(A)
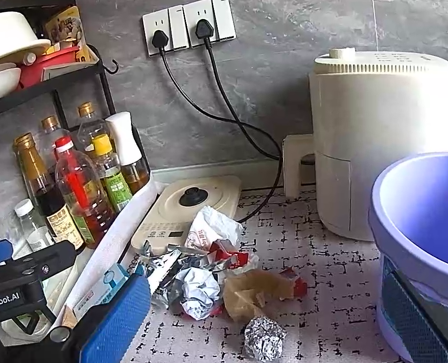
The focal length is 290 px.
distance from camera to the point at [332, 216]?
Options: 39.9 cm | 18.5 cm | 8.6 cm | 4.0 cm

39.9 cm

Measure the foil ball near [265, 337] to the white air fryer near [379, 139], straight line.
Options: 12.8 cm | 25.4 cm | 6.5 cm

25.4 cm

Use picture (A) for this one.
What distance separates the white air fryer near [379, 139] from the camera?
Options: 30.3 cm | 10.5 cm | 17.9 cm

30.3 cm

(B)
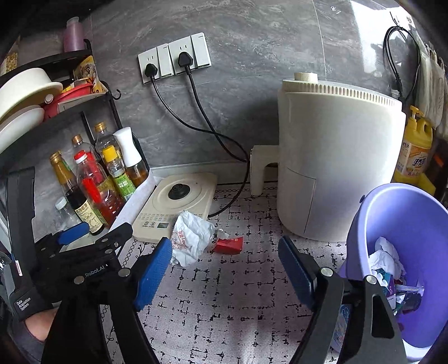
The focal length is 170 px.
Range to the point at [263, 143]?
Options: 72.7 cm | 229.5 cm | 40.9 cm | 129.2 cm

40.9 cm

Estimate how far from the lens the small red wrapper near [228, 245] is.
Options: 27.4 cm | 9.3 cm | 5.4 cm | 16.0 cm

27.4 cm

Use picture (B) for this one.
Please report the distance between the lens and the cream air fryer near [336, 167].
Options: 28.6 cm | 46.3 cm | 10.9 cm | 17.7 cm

17.7 cm

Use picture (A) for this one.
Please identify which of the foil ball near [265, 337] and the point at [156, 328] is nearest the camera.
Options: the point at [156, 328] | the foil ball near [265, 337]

the foil ball near [265, 337]

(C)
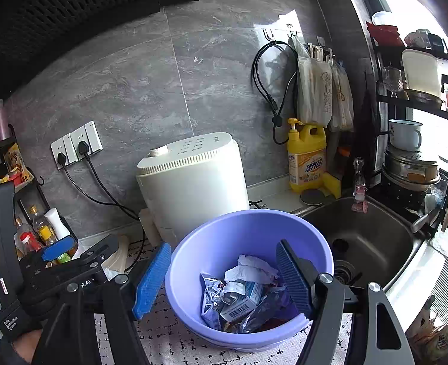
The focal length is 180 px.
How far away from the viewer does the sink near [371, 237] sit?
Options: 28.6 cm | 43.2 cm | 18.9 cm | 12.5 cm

43.2 cm

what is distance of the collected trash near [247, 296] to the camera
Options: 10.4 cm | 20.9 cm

20.9 cm

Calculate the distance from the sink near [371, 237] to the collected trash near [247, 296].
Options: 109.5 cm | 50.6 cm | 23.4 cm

50.6 cm

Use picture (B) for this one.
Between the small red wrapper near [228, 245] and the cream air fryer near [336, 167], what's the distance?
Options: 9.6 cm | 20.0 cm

20.0 cm

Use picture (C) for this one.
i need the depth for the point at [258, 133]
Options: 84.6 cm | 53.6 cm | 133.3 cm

53.6 cm

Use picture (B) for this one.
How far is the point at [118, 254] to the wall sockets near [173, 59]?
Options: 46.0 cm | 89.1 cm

46.0 cm

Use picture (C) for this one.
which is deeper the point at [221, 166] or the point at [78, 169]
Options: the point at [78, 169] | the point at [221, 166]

the point at [78, 169]

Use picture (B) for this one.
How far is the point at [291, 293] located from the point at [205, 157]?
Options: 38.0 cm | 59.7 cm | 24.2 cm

38.0 cm

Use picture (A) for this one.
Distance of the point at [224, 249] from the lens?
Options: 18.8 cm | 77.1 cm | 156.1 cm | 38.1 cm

38.1 cm

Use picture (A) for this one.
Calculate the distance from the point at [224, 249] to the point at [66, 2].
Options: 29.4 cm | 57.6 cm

57.6 cm

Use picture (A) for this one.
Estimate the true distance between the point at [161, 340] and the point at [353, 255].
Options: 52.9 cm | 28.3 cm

28.3 cm

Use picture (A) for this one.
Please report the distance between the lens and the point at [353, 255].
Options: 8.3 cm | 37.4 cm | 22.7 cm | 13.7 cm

37.4 cm

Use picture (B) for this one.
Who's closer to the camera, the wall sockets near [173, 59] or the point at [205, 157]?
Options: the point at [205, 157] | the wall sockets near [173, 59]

the wall sockets near [173, 59]

